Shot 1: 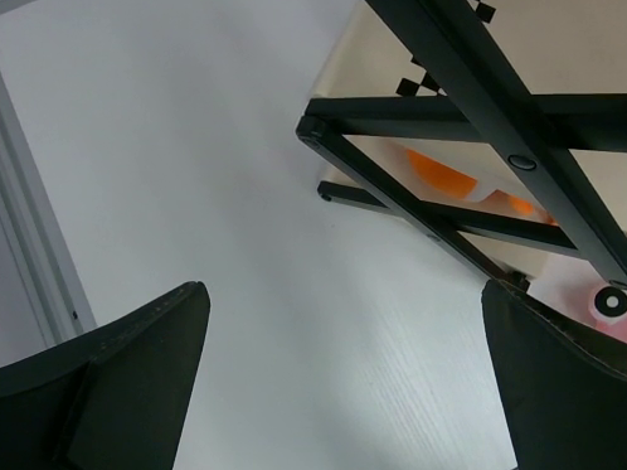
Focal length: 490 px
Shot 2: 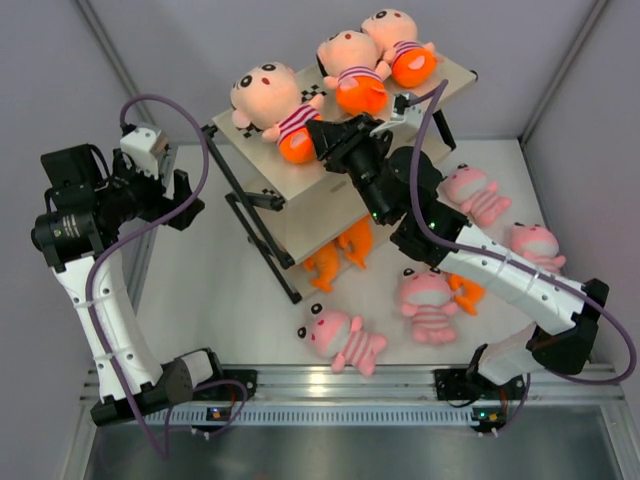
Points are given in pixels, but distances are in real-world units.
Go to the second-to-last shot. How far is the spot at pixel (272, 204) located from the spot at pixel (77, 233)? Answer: 216 millimetres
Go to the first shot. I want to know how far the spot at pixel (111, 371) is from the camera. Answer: 92 millimetres
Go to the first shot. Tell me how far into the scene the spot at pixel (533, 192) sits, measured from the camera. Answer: 232 millimetres
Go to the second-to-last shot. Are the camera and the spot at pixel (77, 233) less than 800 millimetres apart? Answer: yes
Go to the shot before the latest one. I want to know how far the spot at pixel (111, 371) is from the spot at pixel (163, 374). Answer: 25 millimetres
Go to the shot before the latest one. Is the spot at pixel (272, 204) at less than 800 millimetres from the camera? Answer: yes
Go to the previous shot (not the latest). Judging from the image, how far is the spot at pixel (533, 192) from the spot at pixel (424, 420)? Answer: 335 millimetres
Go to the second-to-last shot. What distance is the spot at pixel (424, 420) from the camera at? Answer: 493 millimetres
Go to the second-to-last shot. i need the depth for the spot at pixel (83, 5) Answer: 593 millimetres
